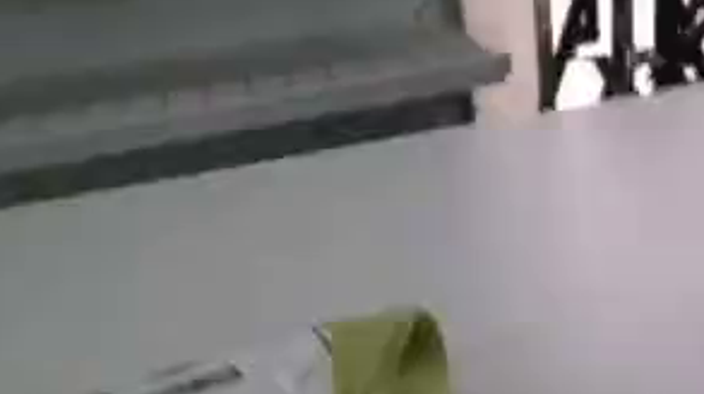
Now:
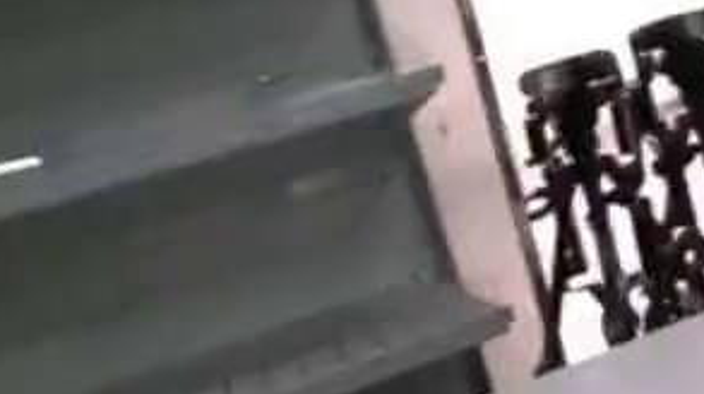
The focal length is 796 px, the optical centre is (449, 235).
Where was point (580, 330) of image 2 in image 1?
[576, 95]
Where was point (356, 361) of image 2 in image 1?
[343, 84]
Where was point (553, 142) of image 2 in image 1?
out of view
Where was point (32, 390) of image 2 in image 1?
[10, 59]
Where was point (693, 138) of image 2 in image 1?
out of view
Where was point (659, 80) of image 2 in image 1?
out of view
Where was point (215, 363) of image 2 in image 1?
[199, 65]
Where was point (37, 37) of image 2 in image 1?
out of view
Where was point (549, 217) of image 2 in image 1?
out of view
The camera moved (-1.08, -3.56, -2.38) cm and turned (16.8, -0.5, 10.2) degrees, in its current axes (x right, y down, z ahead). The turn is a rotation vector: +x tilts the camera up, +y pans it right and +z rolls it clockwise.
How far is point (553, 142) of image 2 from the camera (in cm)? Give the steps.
Match in image 1: out of view, so can't triangulate
Estimated depth ≈ 136.3 cm
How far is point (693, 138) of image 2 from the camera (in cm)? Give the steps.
Match in image 1: out of view, so can't triangulate
Estimated depth ≈ 145.3 cm
